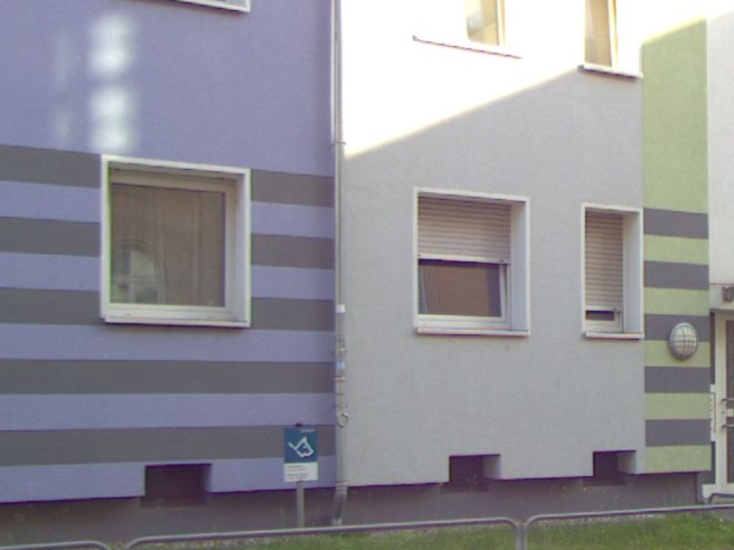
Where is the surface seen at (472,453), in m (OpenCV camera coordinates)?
(1.09, 1.76, 11.18)

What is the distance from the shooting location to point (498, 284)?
11.6m

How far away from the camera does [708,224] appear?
12318 millimetres

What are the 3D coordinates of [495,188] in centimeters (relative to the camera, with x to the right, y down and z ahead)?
(132, -84, 1122)

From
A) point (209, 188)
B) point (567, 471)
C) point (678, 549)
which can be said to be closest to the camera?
point (678, 549)

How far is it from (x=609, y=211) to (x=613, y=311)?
107 centimetres

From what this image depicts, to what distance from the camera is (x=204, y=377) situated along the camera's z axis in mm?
9903

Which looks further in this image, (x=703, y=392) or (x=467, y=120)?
(x=703, y=392)

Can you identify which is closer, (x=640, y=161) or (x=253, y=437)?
(x=253, y=437)

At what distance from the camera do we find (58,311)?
9.52 metres

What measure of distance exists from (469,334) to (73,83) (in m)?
4.20

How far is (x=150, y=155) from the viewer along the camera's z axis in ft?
32.5

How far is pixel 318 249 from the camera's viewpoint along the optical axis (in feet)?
34.3

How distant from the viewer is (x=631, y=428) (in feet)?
38.0

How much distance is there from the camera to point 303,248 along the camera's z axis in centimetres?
1036

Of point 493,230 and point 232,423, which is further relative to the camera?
point 493,230

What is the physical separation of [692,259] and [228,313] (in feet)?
17.2

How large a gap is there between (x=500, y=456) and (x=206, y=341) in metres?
3.16

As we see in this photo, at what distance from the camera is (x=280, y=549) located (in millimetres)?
8423

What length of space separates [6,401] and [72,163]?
1.97 metres

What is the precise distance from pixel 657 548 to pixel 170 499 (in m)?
4.30

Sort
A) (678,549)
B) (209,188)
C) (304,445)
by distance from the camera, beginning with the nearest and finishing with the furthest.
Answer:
(678,549) → (304,445) → (209,188)

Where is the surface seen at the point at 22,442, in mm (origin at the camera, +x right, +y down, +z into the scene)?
(-2768, 1323, 9320)
